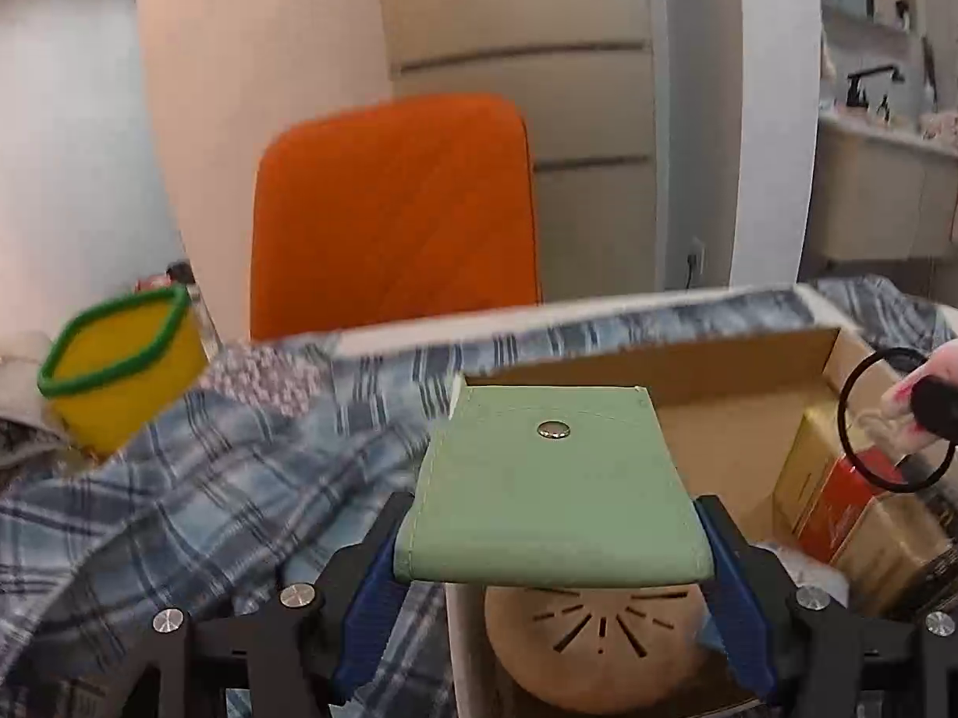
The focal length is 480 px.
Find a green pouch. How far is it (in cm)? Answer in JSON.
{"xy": [589, 508], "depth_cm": 11.2}
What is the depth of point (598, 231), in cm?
100.4
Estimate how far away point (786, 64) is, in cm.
87.3
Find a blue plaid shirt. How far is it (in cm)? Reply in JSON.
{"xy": [233, 497], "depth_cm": 19.9}
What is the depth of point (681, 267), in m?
1.512
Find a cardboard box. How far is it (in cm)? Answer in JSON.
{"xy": [732, 399], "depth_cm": 27.8}
